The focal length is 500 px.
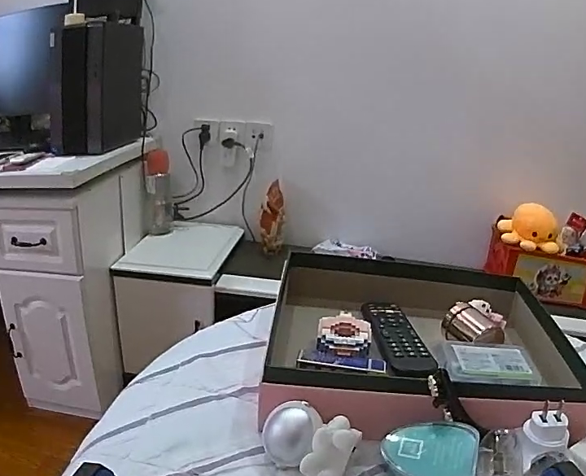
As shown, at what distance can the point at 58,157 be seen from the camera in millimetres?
1271

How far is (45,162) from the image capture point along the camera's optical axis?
1209 millimetres

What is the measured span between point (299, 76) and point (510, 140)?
0.688 meters

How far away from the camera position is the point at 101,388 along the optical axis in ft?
4.365

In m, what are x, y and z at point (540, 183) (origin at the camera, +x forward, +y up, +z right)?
(1.501, 0.203, 0.802)

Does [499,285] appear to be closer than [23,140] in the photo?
Yes

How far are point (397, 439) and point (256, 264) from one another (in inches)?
45.85

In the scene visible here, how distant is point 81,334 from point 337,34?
1.125 m

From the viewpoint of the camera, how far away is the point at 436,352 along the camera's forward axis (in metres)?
0.488

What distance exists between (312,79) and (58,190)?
809 mm

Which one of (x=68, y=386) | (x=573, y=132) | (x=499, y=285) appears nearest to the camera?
(x=499, y=285)

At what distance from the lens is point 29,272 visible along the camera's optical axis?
3.888 ft

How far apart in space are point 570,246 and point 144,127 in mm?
1418

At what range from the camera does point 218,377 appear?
429 mm

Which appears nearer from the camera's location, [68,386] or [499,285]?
[499,285]

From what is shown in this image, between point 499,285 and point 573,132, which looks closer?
point 499,285

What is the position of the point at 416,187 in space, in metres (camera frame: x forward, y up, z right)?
(1.562, 0.167, 0.387)

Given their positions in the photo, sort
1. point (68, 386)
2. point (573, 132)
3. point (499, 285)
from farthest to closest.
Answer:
point (573, 132) → point (68, 386) → point (499, 285)

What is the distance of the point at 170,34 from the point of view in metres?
1.491

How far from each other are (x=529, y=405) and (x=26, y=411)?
1482 millimetres

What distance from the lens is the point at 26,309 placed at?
4.029ft

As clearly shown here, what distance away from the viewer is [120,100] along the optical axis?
4.445 ft

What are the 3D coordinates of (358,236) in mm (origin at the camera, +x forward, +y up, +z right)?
(1634, 7, 213)
